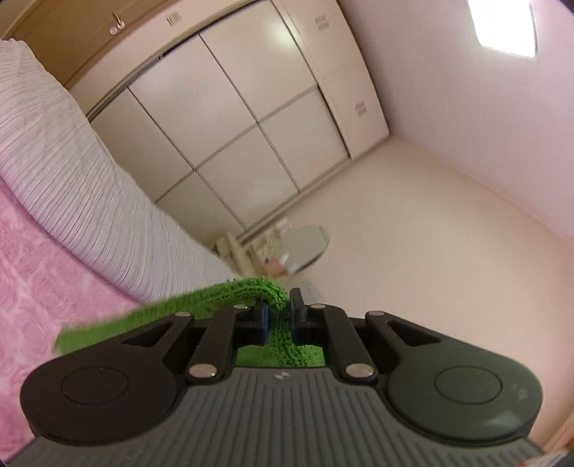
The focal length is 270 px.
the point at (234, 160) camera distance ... 6.9 feet
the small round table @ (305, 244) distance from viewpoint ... 6.8 feet
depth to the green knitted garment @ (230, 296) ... 0.4 feet
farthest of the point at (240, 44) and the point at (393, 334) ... the point at (240, 44)
